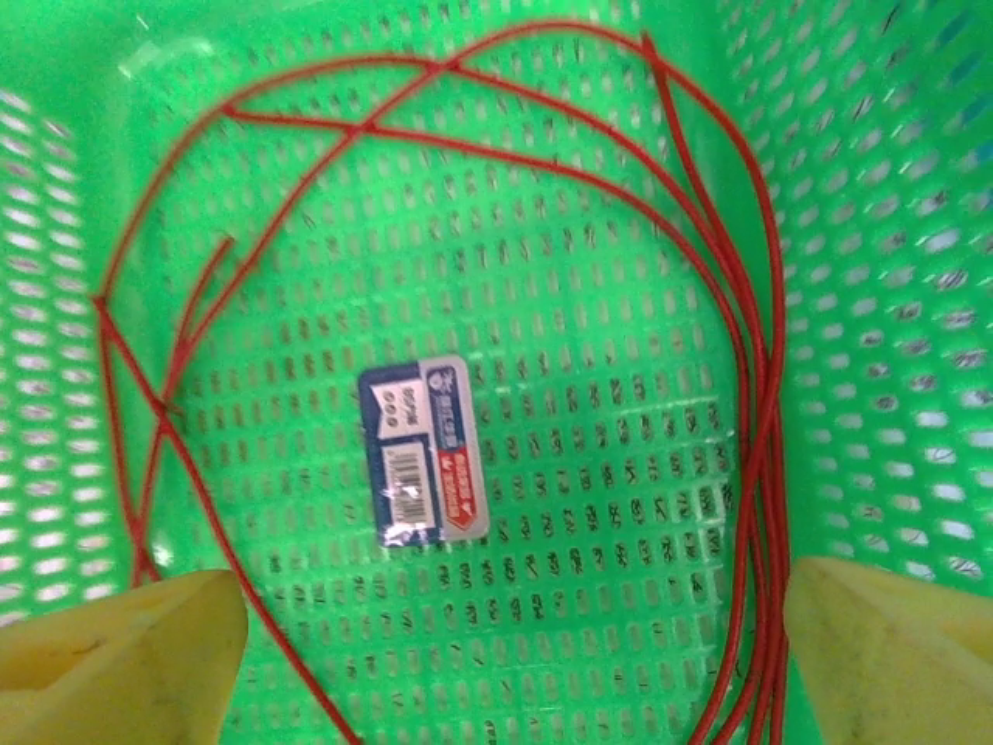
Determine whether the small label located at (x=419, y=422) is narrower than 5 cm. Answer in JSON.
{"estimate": true}
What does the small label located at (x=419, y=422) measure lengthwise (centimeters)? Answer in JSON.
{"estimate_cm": 5.4}
